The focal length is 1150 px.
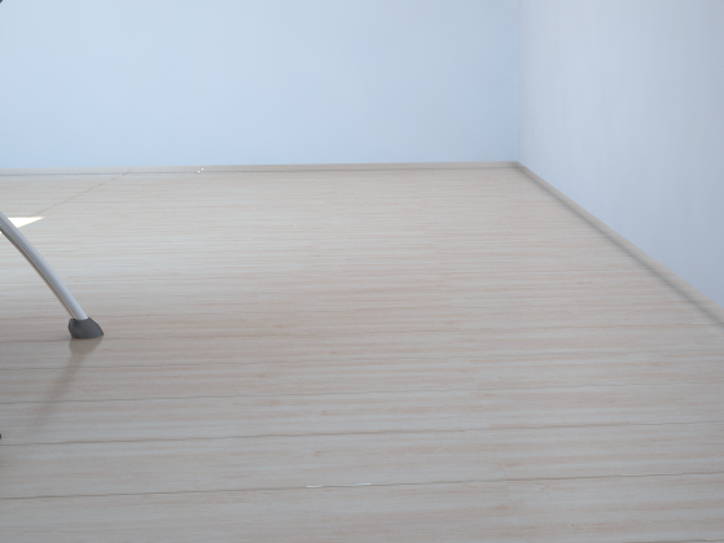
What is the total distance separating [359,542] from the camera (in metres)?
1.59

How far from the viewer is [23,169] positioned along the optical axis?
687 centimetres

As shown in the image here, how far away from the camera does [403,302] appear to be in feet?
10.2

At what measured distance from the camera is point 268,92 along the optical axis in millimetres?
6772

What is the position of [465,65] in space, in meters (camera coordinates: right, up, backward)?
(0.61, 1.22, -6.73)

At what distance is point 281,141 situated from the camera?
22.4 feet

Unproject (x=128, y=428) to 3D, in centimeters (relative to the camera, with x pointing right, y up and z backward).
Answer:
(-41, -28, -212)

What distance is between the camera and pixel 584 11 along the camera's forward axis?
14.7ft

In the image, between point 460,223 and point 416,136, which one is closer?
point 460,223

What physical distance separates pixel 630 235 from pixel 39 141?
4.17 meters

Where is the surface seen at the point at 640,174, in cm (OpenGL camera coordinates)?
(89, 31, -359)

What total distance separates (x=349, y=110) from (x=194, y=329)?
4081 millimetres

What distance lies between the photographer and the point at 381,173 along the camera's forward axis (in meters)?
6.65

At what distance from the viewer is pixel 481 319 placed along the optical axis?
2890 mm

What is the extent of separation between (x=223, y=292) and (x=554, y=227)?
1.59 metres

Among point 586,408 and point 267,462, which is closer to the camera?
point 267,462

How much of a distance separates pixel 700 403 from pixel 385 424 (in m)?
0.60

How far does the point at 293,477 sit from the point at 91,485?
310 millimetres

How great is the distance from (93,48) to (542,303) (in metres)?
4.43

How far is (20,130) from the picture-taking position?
6830 mm

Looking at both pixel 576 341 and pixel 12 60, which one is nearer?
pixel 576 341

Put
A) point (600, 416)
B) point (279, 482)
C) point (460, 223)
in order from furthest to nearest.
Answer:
point (460, 223), point (600, 416), point (279, 482)

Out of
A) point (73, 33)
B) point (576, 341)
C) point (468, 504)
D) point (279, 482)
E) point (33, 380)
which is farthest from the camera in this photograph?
point (73, 33)
